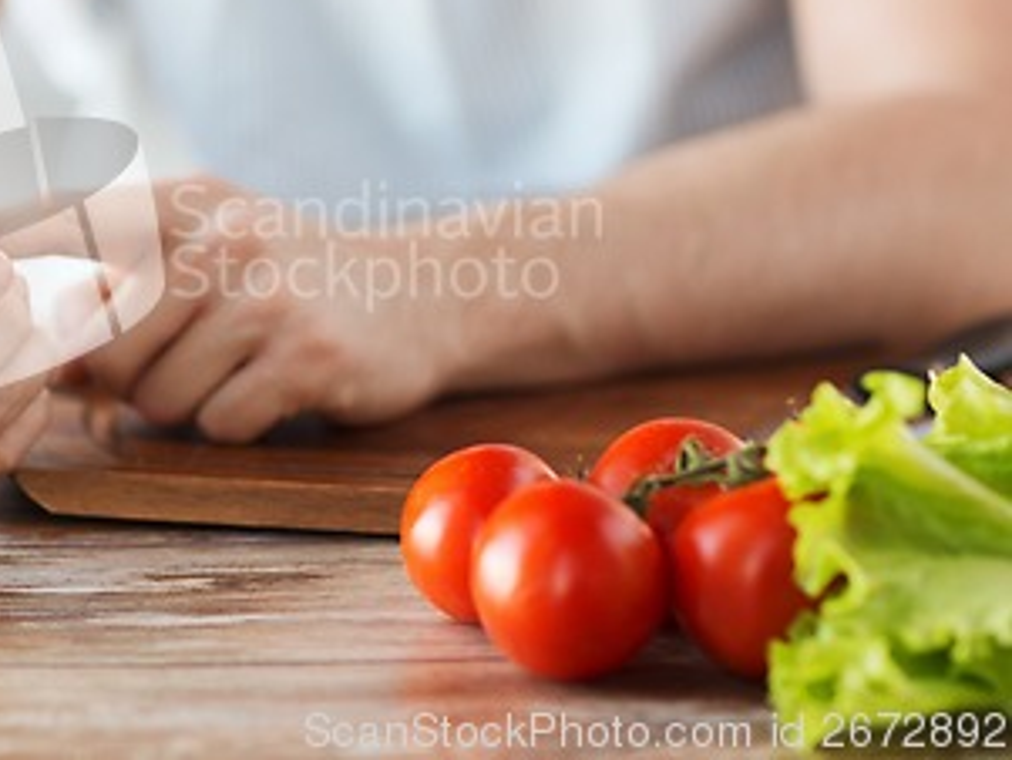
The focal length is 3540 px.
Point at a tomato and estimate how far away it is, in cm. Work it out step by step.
Pixel: (737, 576)
Edge pixels: (734, 670), (741, 489)
Size in the image = sqrt((741 - 734)**2 + (670 - 489)**2) = 181 px
Real size ~ 4.9 cm
Distance = focal length * real size / size in the image = 3540 * 4.9 / 181 = 95.8 cm
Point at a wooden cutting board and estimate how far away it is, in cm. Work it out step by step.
Pixel: (378, 452)
Edge pixels: (28, 492), (862, 364)
Size in the image = sqrt((862 - 28)**2 + (492 - 364)**2) = 844 px
Real size ~ 28.0 cm
Distance = focal length * real size / size in the image = 3540 * 28.0 / 844 = 117.4 cm
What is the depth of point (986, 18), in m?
1.43
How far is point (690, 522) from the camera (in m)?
0.97
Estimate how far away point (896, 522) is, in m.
0.91
